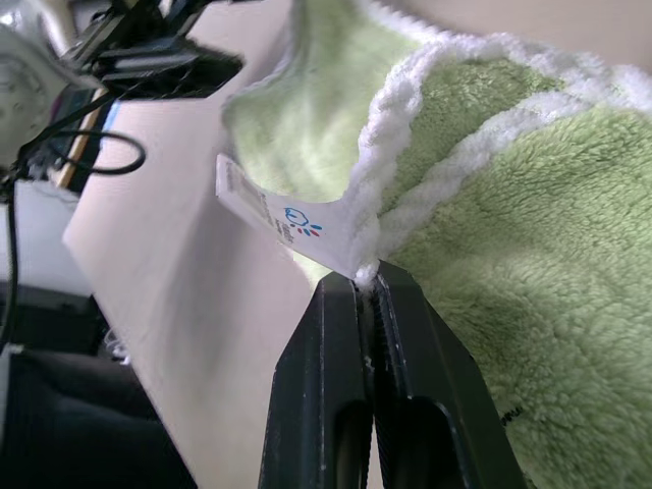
Judging by depth only, is the spot at pixel (177, 261) nearer to the viewer than the small printed tag seen at (275, 217)?
=> no
Judging by depth only, is the spot at pixel (513, 222) nearer to the viewer than the spot at pixel (579, 465)?
=> no
Judging by depth only, is the spot at pixel (520, 212) nearer to the viewer than the spot at pixel (225, 393)?
=> yes
